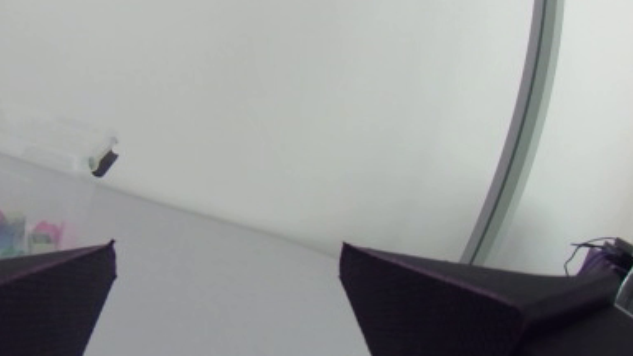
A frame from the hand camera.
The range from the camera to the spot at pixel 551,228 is 106.1 cm.
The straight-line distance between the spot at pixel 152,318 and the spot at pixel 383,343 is 38.2 cm.
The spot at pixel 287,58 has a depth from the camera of 73.2 cm.
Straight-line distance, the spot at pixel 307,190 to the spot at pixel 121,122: 41.9 cm.
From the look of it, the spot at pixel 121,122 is 67.8 cm from the camera.
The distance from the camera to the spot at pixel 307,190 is 81.2 cm.
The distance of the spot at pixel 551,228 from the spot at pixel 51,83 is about 144.9 cm.
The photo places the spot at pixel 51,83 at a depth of 61.7 cm.
